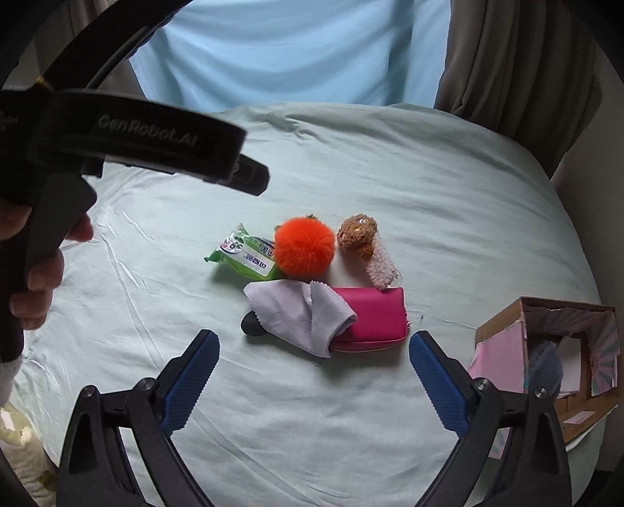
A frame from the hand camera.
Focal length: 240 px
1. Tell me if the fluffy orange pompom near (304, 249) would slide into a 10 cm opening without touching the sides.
Yep
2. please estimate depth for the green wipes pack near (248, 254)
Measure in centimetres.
29.2 cm
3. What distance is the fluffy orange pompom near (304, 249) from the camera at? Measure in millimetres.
264 mm
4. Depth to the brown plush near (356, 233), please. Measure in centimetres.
29.2 cm
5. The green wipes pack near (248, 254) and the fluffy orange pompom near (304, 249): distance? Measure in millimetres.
77 mm
